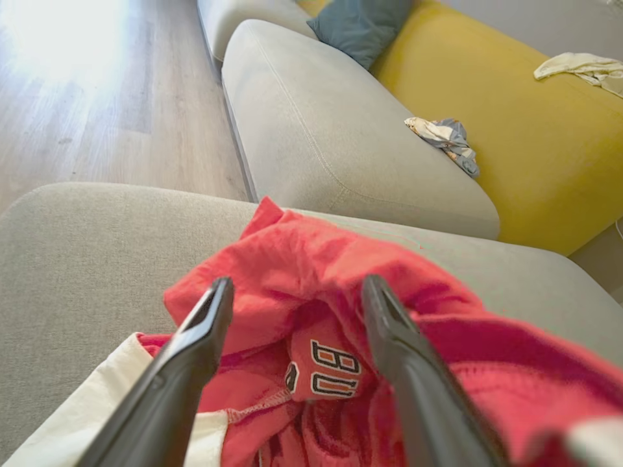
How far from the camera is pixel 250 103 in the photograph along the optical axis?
969 mm

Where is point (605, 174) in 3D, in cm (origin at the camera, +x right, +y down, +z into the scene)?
(66.6, -13.3, 74.4)

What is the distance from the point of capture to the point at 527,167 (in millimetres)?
844

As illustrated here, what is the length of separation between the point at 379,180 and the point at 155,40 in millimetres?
1584

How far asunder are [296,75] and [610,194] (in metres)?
0.833

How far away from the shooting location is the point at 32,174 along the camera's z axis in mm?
714

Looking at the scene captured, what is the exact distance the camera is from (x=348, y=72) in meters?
1.098

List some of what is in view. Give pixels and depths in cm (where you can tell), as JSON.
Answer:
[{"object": "red clothing", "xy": [295, 253]}, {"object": "seat", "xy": [42, 272], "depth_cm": 23.7}]

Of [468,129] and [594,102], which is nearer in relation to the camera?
[594,102]

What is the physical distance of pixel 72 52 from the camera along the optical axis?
1.169 m

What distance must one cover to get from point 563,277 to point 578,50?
839mm

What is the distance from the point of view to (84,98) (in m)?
1.004

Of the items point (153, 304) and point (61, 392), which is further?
point (153, 304)

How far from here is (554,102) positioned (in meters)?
0.827

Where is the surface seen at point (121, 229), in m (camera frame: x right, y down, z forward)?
(-0.176, -0.003, 0.288)

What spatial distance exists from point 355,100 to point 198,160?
52.2 cm

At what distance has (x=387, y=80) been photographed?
1317 mm

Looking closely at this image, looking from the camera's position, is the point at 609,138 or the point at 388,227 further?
the point at 609,138
